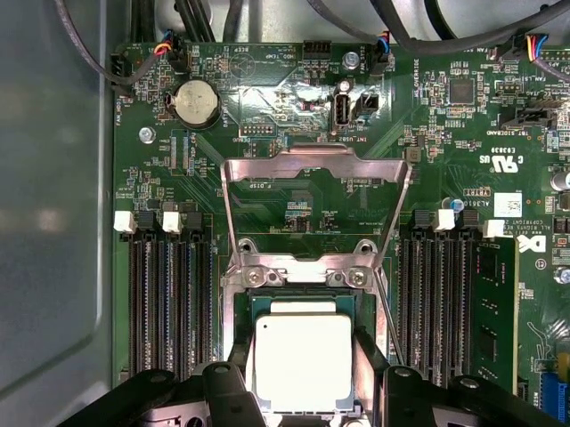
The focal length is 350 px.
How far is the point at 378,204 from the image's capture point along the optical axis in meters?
0.167

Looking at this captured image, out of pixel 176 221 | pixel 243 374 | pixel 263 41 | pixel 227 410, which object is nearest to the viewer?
pixel 227 410

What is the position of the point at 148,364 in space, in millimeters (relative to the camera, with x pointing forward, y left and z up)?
(166, 64, -68)

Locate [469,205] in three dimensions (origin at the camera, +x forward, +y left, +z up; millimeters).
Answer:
(167, -89, 7)

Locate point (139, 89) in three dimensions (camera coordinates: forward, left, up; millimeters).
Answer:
(167, 69, 63)

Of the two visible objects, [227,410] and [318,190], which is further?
[318,190]

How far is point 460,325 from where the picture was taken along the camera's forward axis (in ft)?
0.534

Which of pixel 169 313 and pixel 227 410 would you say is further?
pixel 169 313

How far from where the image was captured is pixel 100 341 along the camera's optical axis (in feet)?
0.525

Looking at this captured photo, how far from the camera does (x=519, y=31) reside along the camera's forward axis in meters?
0.155

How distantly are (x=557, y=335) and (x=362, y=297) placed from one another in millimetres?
96

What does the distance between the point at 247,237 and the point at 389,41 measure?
10.7cm

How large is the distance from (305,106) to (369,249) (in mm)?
74

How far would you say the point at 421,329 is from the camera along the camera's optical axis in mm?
165

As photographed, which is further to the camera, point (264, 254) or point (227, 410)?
point (264, 254)

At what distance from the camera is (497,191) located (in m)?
0.167

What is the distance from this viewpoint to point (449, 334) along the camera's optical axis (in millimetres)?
163

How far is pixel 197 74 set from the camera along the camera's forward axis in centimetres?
16.7

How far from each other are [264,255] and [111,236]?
0.239 feet

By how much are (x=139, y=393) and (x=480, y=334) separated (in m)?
0.141

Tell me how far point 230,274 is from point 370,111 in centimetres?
9.9

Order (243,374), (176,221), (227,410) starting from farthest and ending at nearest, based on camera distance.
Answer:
(176,221), (243,374), (227,410)

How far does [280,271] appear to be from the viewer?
162 millimetres
